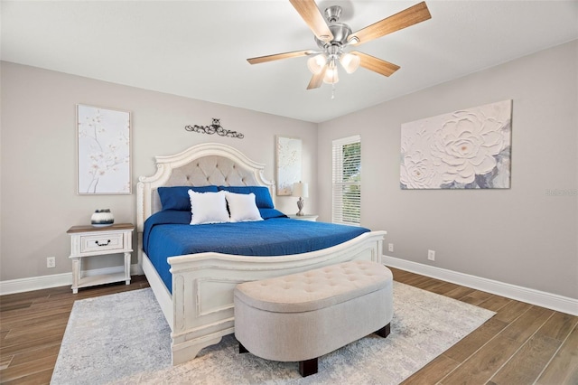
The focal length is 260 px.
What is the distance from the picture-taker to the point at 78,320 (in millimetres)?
2203

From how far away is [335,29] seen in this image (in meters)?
2.01

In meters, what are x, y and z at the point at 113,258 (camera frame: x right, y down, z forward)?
(-2.19, 0.83, 3.27)

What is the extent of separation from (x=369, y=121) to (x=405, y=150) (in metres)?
0.83

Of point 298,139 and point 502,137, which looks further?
point 298,139

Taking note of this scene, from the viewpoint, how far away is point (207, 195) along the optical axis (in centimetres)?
324

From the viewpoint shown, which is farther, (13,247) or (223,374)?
(13,247)

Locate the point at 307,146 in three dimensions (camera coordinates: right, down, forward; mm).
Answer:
(363, -895, 5137)

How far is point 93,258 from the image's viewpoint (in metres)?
3.16

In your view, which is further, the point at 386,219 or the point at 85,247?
the point at 386,219

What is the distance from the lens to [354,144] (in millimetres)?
4551

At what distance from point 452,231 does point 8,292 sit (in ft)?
16.4

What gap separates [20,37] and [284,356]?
3.43 metres

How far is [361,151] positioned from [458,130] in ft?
4.86

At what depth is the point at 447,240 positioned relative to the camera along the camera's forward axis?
127 inches

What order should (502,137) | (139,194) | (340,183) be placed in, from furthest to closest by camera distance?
(340,183)
(139,194)
(502,137)

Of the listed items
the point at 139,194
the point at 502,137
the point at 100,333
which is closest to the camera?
the point at 100,333

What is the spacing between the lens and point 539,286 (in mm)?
2531

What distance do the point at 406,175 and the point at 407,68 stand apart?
142 cm

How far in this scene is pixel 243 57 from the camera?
2635 millimetres

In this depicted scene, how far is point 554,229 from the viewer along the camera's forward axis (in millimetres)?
2451

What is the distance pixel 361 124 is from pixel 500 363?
3.49 m

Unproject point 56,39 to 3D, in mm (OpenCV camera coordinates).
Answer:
(-2097, -1380, 2361)
